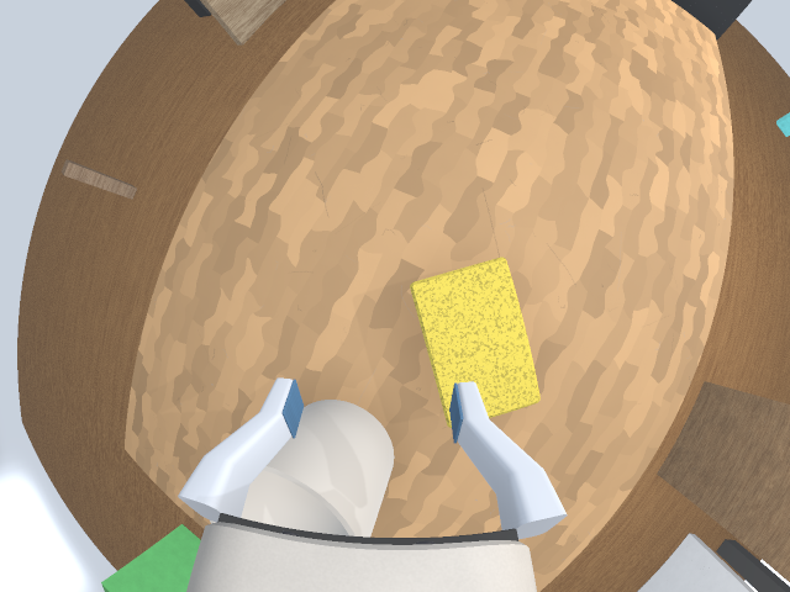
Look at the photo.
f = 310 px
how far r the fingers from the mug at (x=330, y=469)
In centimeters, please. Answer in a sentence.
Answer: The mug at (x=330, y=469) lies roughly 4.8 cm from the fingertips.
From where the fingers are now, what move reaches the spot at pixel (x=503, y=6)? Give all three directions. In centimeters, please. Answer in a sentence.
Answer: For the tool tip to get to the spot at pixel (x=503, y=6), move it 12.4 cm right, 26.4 cm up and 26.5 cm forward.
In which direction and by how much should the end effector translate sideways to align with the sponge at (x=477, y=336)? In centimeters, please. Answer in a sentence.
Answer: In the left-right direction, the sponge at (x=477, y=336) is displaced from the claw by 5.7 cm right.
How far is the spot at pixel (x=296, y=292) from the end effector fingertips? In centimeters, please. Answer in a sentence.
Answer: The straight-line distance between the gripper tips and the spot at pixel (x=296, y=292) is 13.3 cm.
Fingertips to the spot at pixel (x=377, y=210): how far? In centimeters, please. Answer in a sentence.
Answer: The straight-line distance between the gripper tips and the spot at pixel (x=377, y=210) is 14.6 cm.
Advance the TCP 4 cm along its approach direction: would it remain short of the sponge at (x=477, y=336)?
Answer: Yep
